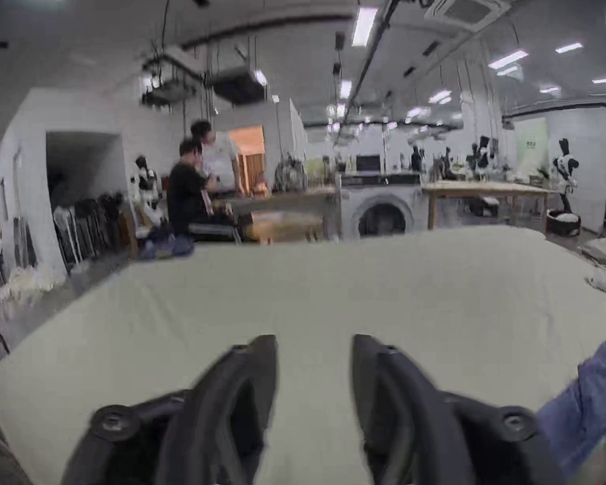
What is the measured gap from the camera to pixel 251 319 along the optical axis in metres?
0.497

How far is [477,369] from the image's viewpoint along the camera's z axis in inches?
10.54

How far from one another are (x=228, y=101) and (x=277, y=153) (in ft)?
6.740

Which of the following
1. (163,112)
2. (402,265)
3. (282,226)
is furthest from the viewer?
(163,112)

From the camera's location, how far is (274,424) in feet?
0.816

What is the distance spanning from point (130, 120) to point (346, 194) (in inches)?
206.74

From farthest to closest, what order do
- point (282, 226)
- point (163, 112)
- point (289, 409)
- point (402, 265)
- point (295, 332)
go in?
point (163, 112), point (282, 226), point (402, 265), point (295, 332), point (289, 409)

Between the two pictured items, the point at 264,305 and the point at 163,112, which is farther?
the point at 163,112

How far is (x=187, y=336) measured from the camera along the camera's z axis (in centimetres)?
42.9

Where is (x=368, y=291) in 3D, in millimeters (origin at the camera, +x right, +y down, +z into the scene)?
(174, 131, 576)

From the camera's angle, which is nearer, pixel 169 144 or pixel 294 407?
pixel 294 407

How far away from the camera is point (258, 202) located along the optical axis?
1658 millimetres

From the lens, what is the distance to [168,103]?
4.719 metres

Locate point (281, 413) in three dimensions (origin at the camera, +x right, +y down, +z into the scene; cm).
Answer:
(-3.4, 25.0, 26.8)

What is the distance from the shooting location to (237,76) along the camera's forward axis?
4.122 meters

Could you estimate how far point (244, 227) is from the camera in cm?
200.5

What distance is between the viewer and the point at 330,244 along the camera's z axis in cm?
96.0

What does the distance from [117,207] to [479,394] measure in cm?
500.9

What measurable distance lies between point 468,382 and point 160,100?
22.607ft

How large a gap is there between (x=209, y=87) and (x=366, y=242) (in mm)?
6172

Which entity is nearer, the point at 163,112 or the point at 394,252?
the point at 394,252

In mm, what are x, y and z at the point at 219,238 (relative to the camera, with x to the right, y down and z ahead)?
(-641, -32, 1652)

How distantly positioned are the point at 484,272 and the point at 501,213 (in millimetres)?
4390
